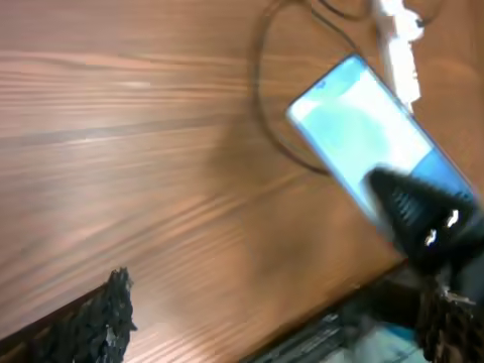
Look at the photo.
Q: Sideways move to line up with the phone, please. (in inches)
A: 2.6 inches to the right
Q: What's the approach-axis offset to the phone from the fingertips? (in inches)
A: approximately 7.4 inches
